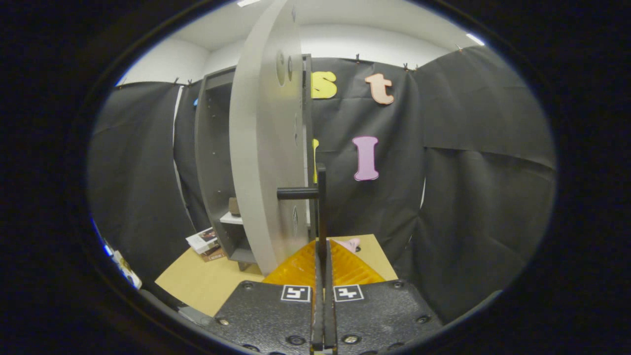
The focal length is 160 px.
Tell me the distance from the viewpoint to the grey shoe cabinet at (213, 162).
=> approximately 53.0 cm
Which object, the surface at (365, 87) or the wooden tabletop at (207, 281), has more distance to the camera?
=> the surface at (365, 87)
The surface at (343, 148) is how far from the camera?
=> approximately 95.6 cm
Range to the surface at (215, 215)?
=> approximately 51.3 cm
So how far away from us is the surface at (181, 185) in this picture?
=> approximately 90.8 cm
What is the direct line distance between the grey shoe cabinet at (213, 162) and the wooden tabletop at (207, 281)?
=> approximately 63.7 cm
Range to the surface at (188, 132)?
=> approximately 82.1 cm
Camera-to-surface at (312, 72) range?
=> approximately 83.1 cm
